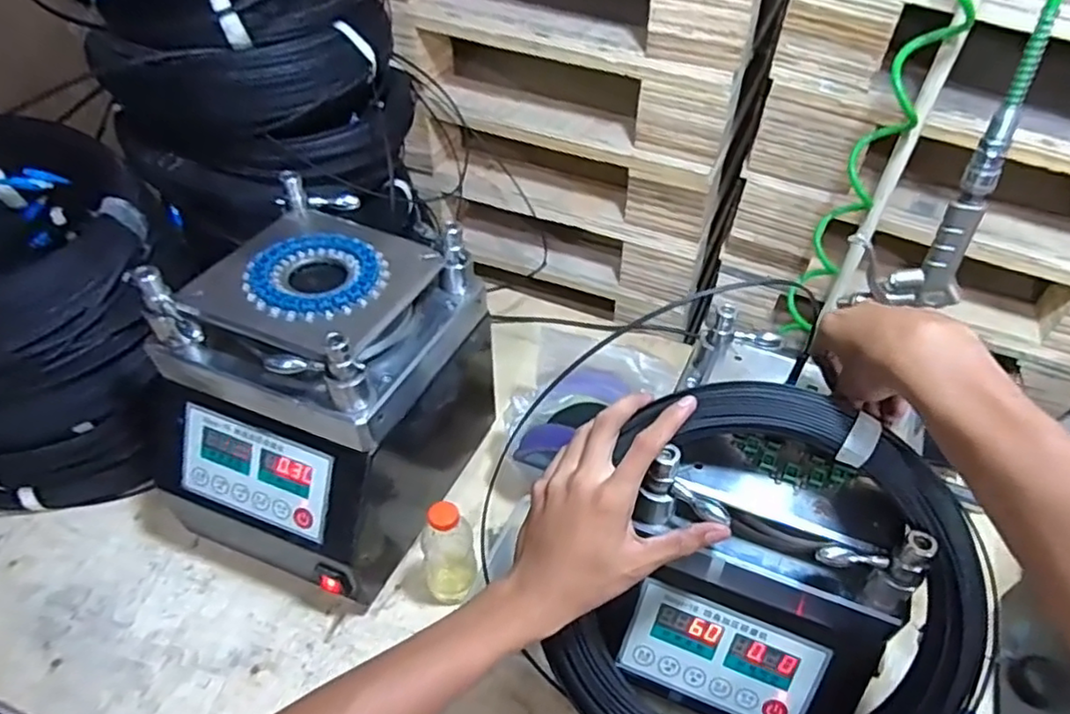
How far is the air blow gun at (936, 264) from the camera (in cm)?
52.9
